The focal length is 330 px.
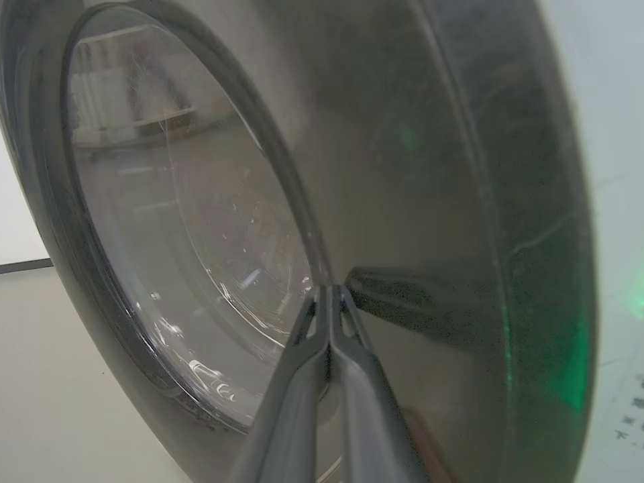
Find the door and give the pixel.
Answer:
[439, 202]

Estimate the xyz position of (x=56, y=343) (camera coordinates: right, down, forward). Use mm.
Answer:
(-778, 300, 928)

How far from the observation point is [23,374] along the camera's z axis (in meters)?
0.82

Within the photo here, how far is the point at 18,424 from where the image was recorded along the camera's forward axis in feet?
2.23

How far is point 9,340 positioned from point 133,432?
629 millimetres

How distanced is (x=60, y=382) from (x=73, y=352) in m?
0.11

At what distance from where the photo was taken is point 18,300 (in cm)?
113.3

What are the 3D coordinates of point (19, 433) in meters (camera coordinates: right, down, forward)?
(-0.644, 0.410, 0.658)

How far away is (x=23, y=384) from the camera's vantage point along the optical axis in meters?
0.79

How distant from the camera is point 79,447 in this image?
0.63m

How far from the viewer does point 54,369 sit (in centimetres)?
83.6

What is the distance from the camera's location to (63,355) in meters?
0.88

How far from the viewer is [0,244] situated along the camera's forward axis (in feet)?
4.01
